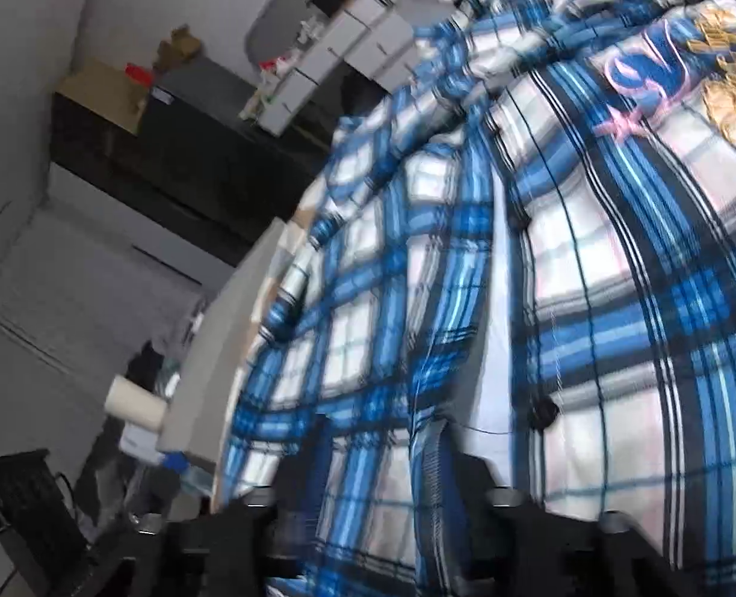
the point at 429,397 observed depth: 0.135 metres.
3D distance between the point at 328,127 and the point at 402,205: 1.890 metres.
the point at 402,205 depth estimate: 0.236 metres.
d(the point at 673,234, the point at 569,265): 0.042 metres.
